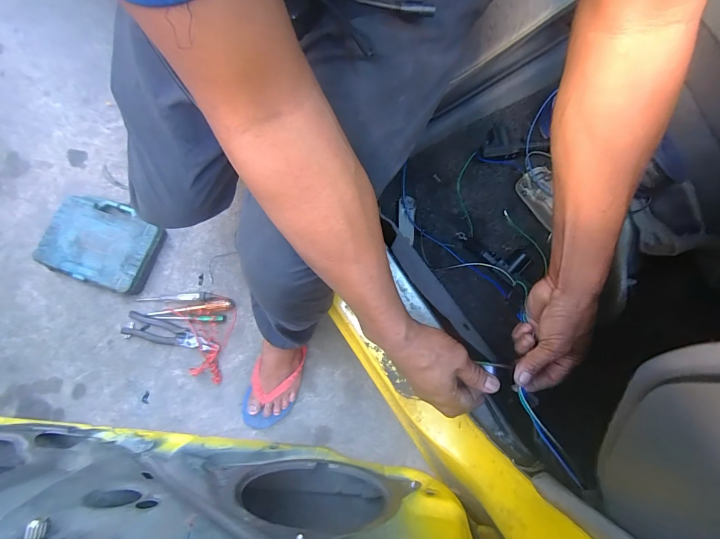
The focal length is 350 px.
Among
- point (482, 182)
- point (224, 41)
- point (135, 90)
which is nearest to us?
point (224, 41)

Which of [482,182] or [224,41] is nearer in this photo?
[224,41]

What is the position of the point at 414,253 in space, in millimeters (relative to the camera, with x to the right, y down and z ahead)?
(86, -25, 551)

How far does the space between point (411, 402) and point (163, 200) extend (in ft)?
1.484

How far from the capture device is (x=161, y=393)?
769 millimetres

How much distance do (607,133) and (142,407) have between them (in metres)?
0.947

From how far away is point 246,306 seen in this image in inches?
32.72

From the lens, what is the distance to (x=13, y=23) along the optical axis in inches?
36.58

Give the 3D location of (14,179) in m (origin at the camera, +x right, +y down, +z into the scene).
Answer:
(-0.848, -0.222, 0.865)

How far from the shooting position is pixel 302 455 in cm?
45.6

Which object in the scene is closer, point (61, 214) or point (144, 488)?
point (144, 488)

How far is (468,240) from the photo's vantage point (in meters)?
0.626

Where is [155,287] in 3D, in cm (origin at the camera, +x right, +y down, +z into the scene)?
(-47.4, 4.3, 81.7)

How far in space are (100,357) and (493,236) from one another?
872 mm

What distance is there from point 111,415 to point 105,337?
171mm

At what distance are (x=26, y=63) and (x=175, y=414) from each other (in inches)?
38.96

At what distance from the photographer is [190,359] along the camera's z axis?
777 millimetres

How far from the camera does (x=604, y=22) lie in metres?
0.269

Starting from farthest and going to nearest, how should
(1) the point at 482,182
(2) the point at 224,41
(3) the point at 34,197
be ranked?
(3) the point at 34,197, (1) the point at 482,182, (2) the point at 224,41

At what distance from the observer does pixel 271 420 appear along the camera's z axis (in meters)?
0.749

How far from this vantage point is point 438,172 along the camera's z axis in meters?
0.655

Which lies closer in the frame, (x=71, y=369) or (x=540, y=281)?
(x=540, y=281)

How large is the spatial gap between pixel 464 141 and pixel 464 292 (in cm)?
28.8
